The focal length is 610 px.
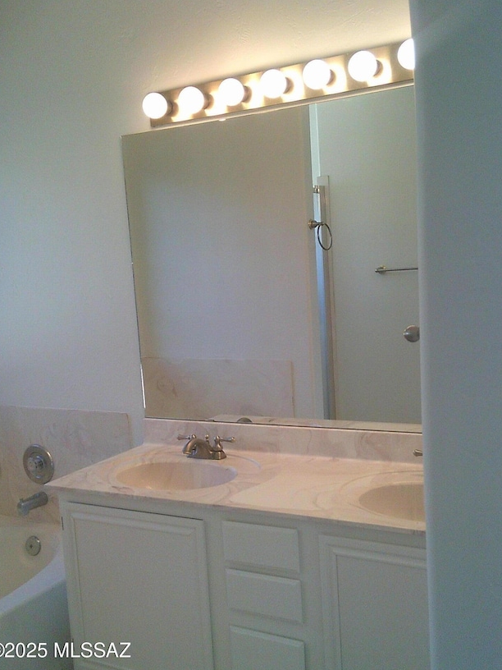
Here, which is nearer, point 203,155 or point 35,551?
point 203,155

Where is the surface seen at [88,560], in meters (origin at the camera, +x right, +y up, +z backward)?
(-0.50, -0.69, -1.89)

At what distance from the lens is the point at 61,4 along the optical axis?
233 centimetres

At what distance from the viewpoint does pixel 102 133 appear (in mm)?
2322

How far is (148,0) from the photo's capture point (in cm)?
215

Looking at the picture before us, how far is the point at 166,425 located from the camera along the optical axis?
2.32m

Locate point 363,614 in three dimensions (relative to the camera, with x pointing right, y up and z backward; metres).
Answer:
(0.27, -0.67, -1.47)

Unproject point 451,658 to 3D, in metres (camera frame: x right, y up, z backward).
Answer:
(0.08, -0.13, -0.24)

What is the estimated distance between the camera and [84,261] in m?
2.44

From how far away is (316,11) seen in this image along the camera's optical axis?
1.89 meters

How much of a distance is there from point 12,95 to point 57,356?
1081 millimetres

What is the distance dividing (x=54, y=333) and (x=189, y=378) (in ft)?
2.27

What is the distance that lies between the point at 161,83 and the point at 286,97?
495 millimetres

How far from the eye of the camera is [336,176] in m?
1.89

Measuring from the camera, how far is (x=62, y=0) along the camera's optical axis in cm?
232

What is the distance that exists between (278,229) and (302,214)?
97 millimetres

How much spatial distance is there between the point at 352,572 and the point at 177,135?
5.02ft

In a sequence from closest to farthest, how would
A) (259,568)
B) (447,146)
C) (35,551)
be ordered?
(447,146), (259,568), (35,551)

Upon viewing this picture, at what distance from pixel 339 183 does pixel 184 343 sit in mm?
806

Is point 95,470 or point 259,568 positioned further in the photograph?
point 95,470

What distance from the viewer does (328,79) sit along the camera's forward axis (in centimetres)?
190

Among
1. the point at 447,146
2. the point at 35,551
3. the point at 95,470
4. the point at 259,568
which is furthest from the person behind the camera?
the point at 35,551

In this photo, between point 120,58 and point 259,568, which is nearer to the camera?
point 259,568
